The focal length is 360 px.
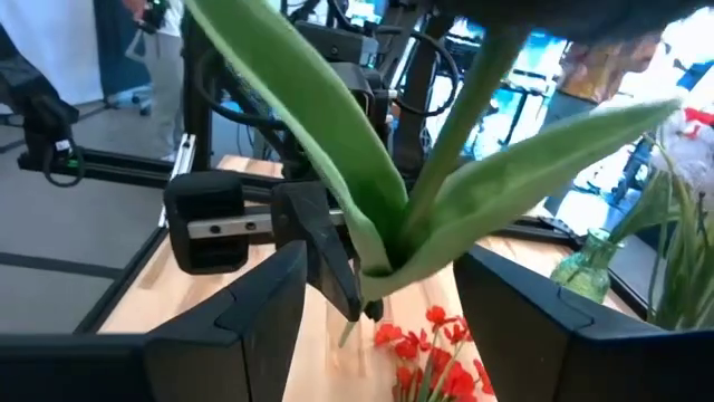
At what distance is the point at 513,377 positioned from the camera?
3.02 inches

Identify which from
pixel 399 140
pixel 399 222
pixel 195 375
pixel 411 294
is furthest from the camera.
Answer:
pixel 399 140

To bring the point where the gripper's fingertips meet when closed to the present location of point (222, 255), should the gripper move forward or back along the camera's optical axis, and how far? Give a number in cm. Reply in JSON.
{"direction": "forward", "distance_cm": 11.8}

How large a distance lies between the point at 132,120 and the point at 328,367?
344.0cm

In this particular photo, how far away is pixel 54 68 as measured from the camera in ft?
9.063

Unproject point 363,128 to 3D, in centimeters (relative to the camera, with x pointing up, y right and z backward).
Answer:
(1.6, 0.2, -8.7)

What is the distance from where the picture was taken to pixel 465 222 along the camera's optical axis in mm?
83

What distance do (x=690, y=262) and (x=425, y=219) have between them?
9.18 inches

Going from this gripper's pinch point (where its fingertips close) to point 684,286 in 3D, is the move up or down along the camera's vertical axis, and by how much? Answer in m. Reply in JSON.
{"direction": "down", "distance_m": 0.038}

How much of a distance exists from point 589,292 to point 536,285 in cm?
51.4

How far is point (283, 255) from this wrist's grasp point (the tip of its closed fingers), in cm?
3.4

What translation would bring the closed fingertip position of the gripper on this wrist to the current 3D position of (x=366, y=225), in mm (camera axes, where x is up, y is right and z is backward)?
(12, -8, 18)

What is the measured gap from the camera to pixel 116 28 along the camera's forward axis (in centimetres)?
306.8

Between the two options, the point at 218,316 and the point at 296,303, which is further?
the point at 296,303

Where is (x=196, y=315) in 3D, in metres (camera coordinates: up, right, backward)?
(-0.020, -0.027, -0.062)

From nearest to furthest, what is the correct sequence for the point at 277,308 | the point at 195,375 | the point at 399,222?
the point at 195,375
the point at 277,308
the point at 399,222

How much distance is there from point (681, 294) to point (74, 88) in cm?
382.5

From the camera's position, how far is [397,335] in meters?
0.407

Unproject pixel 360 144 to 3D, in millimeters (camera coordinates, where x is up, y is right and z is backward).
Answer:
(13, 1, -88)

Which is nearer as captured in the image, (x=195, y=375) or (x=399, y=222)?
(x=195, y=375)

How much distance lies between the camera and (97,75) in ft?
10.144

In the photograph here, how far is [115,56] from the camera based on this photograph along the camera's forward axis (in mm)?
3151

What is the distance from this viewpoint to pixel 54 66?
2.756m

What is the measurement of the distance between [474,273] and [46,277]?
194.8 cm

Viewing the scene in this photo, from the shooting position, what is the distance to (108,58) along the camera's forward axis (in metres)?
3.116

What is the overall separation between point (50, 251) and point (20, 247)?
0.124 meters

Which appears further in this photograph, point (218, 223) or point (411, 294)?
point (411, 294)
